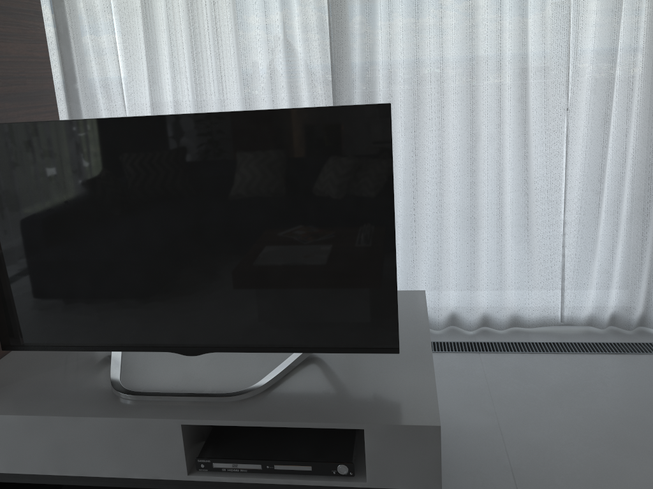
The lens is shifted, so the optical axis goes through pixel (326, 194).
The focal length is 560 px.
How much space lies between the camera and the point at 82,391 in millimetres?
1656

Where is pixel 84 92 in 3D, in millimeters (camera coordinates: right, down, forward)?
(-1253, -530, 2915)

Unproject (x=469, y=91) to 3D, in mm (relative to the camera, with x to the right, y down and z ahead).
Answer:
(671, -485, 2651)

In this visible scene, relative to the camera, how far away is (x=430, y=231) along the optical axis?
2.88m

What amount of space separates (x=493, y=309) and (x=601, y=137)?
100cm

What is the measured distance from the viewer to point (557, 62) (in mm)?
2616

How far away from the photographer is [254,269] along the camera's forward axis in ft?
5.21

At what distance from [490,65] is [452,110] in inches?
10.7

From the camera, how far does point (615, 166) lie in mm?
2690

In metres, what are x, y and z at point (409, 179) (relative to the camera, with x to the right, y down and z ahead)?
(0.41, -0.08, 2.80)

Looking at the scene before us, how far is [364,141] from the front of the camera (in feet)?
4.82

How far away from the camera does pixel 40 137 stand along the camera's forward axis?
1.58 m

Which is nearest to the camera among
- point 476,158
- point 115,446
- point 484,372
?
point 115,446

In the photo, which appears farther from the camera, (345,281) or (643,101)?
(643,101)

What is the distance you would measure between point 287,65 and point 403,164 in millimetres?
760

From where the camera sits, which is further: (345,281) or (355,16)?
(355,16)

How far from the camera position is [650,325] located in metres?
2.83

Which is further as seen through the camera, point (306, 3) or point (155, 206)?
point (306, 3)

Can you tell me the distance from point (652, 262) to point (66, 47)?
316 centimetres

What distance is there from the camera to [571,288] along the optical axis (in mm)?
2845

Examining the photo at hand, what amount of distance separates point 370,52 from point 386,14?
197mm

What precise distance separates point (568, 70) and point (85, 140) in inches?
83.1

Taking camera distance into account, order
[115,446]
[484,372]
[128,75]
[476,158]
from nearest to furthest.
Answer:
[115,446] < [484,372] < [476,158] < [128,75]
